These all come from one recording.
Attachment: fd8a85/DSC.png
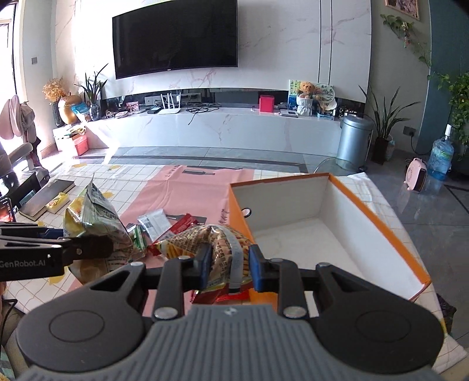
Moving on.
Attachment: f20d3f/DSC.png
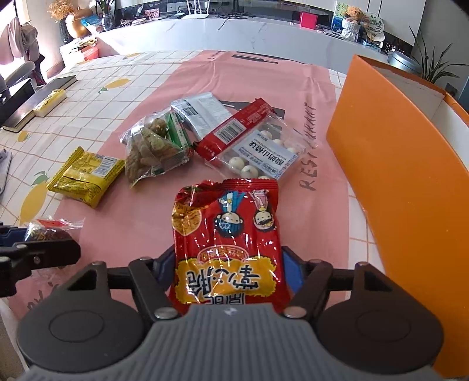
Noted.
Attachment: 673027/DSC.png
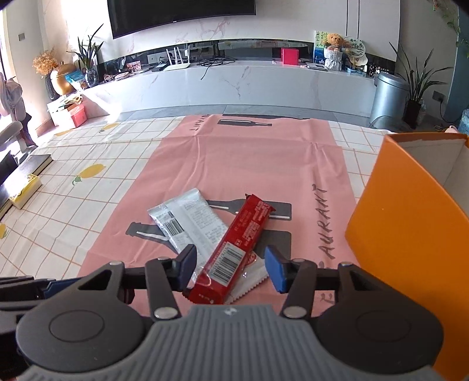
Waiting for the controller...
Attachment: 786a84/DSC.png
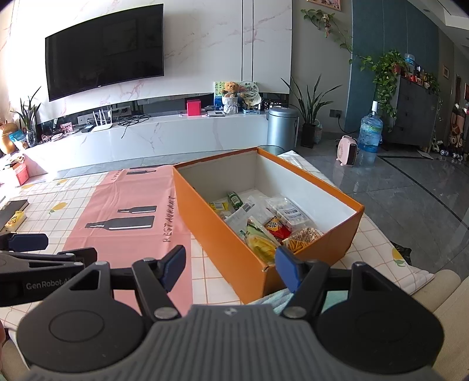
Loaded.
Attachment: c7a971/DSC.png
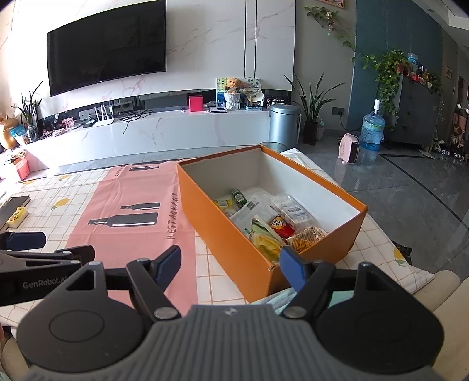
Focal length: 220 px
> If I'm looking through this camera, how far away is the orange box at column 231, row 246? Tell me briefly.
It's about 1.0 ft away.
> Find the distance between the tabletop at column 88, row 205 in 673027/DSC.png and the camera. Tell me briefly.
I'd say 0.9 ft.
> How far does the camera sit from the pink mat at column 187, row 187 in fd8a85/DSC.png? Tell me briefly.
Maybe 1.9 ft.
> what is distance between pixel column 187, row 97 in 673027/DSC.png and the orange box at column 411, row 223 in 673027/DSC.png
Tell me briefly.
5.6 ft or so.
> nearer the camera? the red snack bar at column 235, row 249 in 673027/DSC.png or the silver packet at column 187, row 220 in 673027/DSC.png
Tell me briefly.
Looks like the red snack bar.
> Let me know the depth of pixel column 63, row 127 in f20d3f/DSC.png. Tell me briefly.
Maybe 0.9 ft.
